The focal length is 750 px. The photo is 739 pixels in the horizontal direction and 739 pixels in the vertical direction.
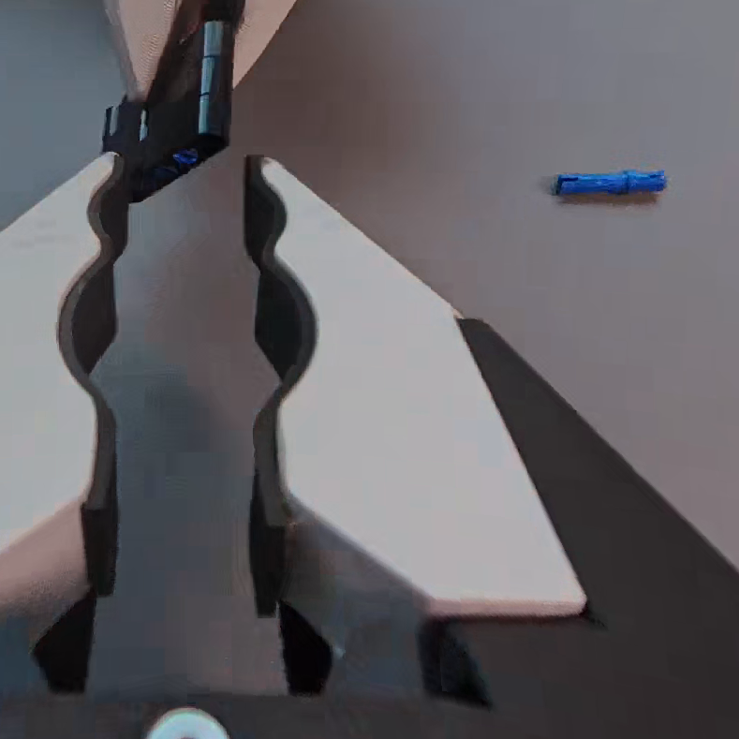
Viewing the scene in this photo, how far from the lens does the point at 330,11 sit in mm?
216

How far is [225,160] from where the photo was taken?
19.8 cm

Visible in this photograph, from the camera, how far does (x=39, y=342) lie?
3.27 inches

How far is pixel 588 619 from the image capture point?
0.073 m

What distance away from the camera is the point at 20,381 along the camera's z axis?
7.9 cm

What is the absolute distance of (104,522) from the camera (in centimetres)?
7.4

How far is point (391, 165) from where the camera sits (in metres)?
0.201

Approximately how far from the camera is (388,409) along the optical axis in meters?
0.085

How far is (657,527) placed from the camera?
0.081 m
